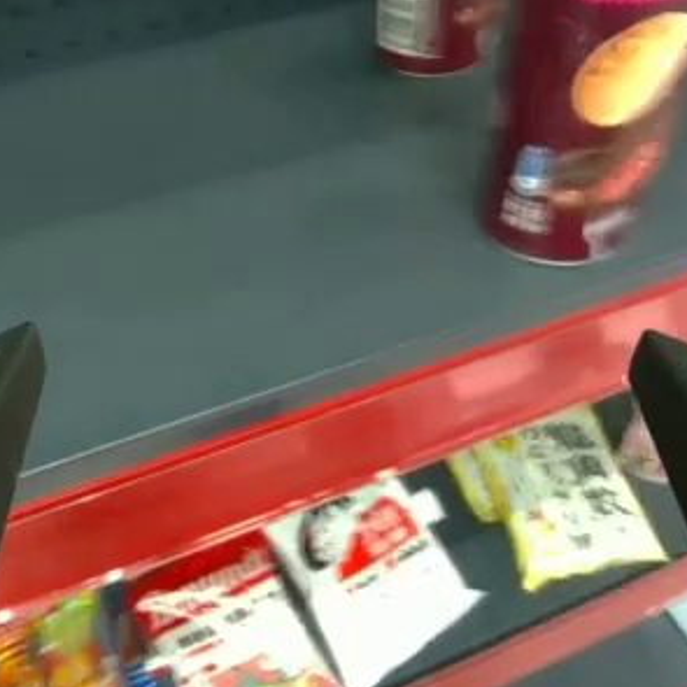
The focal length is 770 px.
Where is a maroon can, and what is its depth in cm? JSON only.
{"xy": [620, 12], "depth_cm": 23.8}
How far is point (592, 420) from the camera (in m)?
0.74
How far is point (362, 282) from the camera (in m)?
0.32
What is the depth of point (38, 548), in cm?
26.2
